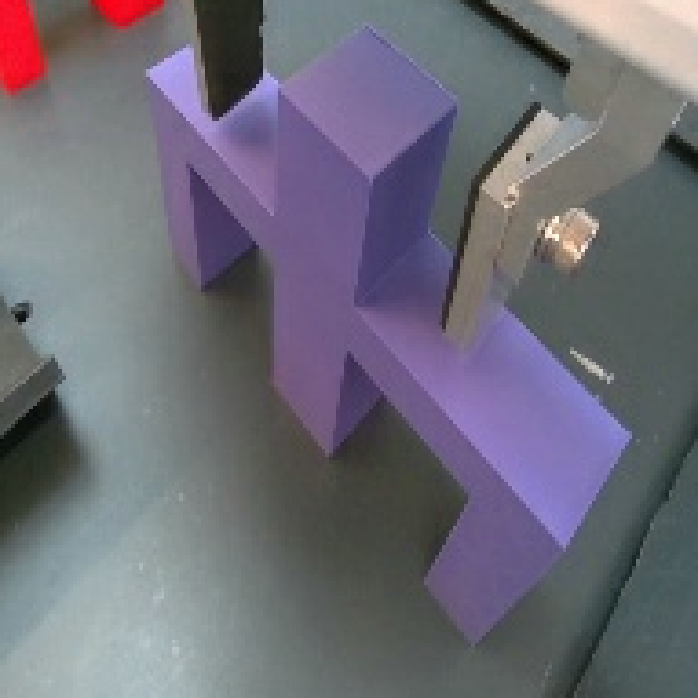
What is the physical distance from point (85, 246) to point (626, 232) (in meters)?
0.239

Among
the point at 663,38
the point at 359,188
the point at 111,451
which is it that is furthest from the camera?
the point at 111,451

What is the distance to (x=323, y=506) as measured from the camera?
0.194m

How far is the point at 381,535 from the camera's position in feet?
0.633

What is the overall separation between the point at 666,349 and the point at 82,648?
0.760 ft

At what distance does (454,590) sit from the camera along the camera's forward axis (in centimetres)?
17.4

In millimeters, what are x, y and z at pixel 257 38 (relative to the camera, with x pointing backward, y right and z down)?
(-159, -26, -67)

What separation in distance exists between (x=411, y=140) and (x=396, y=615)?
0.370ft

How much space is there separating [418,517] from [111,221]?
154mm

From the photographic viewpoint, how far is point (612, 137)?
0.091 metres

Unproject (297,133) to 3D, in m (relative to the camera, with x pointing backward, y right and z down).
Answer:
(-0.130, -0.012, -0.037)

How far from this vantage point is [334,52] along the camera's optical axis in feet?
0.443

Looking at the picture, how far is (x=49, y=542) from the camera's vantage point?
6.97 inches

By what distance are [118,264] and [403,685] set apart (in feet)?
0.516

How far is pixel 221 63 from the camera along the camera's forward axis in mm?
153

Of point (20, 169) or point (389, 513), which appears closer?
point (389, 513)

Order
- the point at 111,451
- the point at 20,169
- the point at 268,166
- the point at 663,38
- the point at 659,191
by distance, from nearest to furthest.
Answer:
the point at 663,38 → the point at 268,166 → the point at 111,451 → the point at 20,169 → the point at 659,191

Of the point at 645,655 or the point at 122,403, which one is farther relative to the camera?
the point at 122,403

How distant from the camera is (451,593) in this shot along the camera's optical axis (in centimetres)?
17.7

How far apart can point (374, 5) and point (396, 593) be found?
9.80 inches

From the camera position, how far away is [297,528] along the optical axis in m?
0.190

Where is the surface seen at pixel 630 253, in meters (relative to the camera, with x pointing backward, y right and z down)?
(-0.263, 0.126, -0.032)

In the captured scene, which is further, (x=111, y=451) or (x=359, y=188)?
(x=111, y=451)
